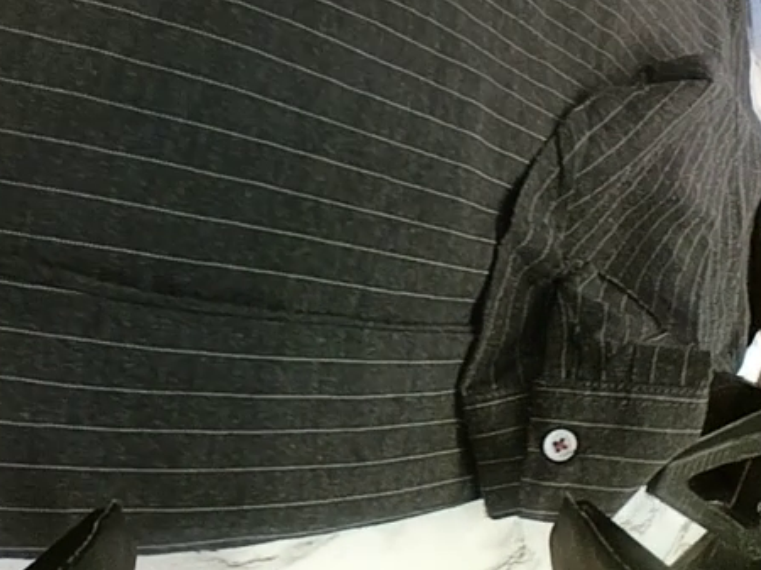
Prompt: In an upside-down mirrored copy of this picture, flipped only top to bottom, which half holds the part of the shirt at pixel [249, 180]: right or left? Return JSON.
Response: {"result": "left"}

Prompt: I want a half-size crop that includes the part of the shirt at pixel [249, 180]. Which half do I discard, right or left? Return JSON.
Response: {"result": "right"}

